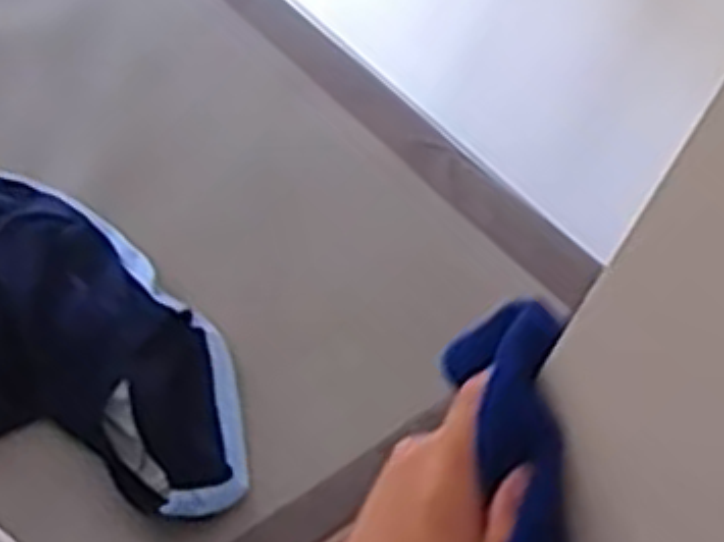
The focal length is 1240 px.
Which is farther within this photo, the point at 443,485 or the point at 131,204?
the point at 131,204

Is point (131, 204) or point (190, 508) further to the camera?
point (131, 204)

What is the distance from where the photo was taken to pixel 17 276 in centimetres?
125.5

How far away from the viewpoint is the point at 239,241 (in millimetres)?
1421

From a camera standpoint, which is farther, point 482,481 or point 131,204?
point 131,204

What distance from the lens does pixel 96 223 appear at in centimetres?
137.5

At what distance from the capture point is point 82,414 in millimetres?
1209

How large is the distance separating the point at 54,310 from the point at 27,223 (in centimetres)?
13.1

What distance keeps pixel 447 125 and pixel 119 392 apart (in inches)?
48.79

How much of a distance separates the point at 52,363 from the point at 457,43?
1.297m

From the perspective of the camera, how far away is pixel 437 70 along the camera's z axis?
229.9cm

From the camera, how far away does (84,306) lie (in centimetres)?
126.3

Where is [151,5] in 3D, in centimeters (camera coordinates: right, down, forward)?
(-28.5, -36.1, 164.3)

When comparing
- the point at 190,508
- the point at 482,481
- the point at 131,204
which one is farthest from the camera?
the point at 131,204

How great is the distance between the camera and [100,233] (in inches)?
53.30

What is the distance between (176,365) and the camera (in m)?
1.259

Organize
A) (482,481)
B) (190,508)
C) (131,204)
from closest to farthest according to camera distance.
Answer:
(482,481) < (190,508) < (131,204)

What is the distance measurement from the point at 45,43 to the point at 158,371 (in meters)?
0.541

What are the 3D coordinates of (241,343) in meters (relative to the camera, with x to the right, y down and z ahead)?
(-0.131, 0.077, 1.344)

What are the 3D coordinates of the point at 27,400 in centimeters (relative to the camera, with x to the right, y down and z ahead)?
(-32.3, 12.6, 118.6)

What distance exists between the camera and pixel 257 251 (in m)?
1.408

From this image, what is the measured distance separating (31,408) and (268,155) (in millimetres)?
439

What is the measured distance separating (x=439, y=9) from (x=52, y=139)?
101.0 cm
